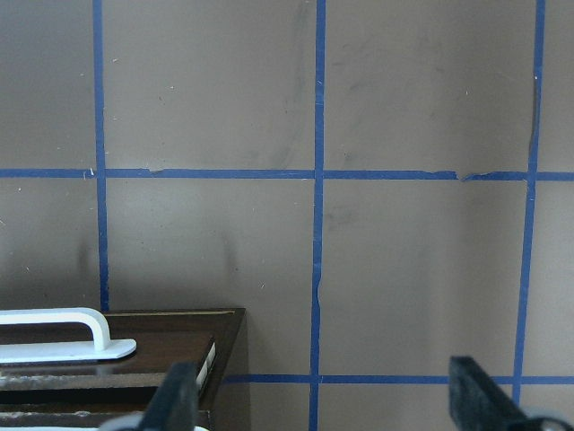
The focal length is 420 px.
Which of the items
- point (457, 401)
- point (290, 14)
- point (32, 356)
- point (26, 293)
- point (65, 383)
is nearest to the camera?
point (457, 401)

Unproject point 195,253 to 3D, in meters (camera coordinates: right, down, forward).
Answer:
(-0.106, 0.042, 0.476)

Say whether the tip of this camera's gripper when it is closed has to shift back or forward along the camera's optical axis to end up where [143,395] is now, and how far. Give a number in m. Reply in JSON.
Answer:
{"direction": "forward", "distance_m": 0.153}

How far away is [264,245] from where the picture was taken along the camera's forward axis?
1.555 ft

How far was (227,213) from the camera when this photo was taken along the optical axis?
471 millimetres

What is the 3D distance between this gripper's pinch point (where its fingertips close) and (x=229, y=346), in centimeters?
23.7

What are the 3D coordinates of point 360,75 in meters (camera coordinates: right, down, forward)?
(0.079, -0.154, 0.455)

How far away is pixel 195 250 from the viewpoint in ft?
1.559

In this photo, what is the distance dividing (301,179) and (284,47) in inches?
5.66

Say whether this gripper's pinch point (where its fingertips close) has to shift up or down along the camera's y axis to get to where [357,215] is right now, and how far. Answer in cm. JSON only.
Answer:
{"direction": "up", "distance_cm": 6.0}

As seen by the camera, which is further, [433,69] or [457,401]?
[433,69]

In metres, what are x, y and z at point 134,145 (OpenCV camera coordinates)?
(-0.171, -0.080, 0.464)

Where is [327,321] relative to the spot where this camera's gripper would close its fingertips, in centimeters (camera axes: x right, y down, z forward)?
(3.4, 6.2, 32.2)

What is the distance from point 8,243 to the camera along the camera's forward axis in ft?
1.558

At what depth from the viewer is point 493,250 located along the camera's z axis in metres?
0.473

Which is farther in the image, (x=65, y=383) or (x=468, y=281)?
(x=468, y=281)

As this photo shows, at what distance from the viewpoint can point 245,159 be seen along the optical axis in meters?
0.464

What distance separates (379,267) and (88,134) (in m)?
0.359

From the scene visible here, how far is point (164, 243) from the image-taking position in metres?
0.475

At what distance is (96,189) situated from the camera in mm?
469

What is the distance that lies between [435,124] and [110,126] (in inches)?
14.14

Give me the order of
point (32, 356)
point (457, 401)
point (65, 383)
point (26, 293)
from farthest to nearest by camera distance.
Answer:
point (26, 293), point (32, 356), point (65, 383), point (457, 401)

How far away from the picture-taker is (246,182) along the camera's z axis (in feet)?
1.532

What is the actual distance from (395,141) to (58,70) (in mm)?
379

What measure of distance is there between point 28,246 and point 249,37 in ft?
1.128

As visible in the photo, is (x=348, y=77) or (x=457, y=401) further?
(x=348, y=77)

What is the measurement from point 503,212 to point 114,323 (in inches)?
17.53
